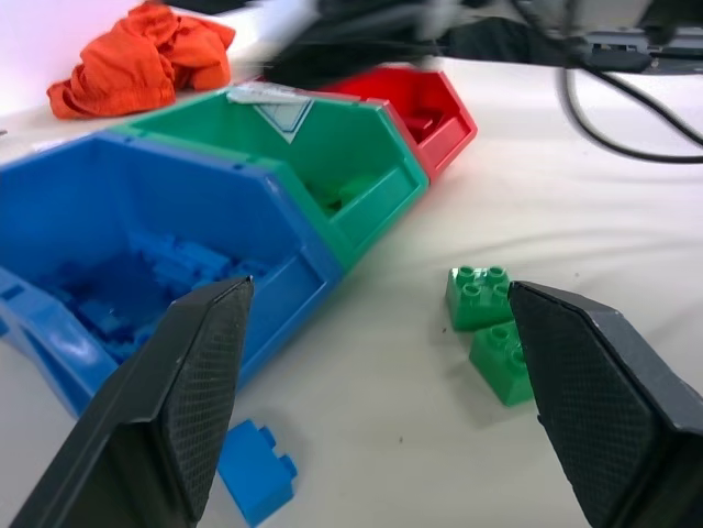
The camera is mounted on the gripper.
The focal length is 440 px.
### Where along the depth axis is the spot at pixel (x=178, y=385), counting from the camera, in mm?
62 mm

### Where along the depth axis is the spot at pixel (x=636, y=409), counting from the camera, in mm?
61 mm

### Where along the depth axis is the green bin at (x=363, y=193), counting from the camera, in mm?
263 mm

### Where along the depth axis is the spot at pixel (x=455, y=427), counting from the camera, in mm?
187 mm

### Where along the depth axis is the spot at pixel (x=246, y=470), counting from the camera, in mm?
155 mm

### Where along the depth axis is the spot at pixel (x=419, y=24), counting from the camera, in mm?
174 mm

